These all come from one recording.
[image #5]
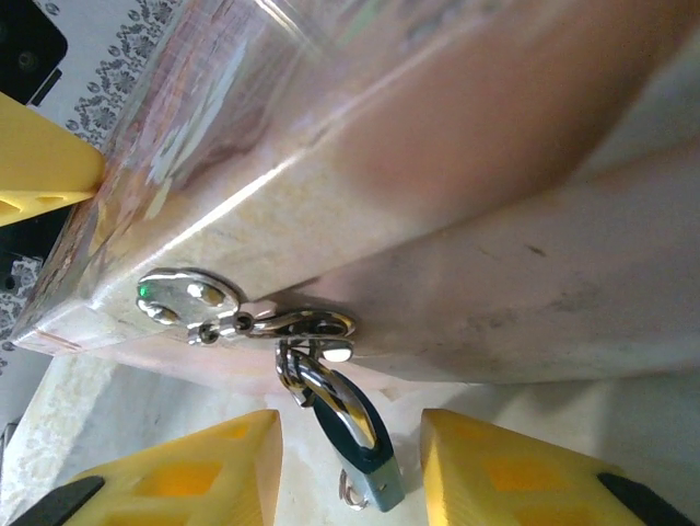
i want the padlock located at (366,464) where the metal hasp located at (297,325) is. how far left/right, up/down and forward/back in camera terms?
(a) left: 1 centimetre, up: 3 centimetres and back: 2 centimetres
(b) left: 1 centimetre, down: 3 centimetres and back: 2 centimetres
a
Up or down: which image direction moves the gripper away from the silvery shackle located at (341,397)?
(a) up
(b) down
b
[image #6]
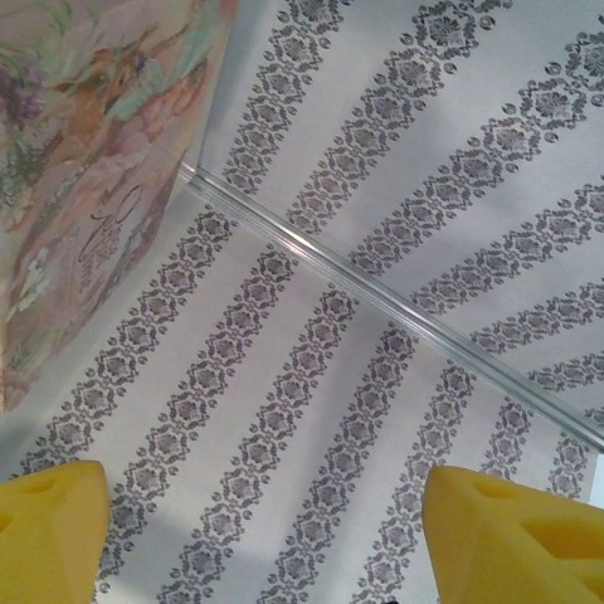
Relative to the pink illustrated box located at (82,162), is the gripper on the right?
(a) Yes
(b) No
a
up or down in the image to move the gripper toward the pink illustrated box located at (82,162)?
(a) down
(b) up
b
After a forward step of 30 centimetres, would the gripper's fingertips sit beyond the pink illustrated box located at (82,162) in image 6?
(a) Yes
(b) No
a
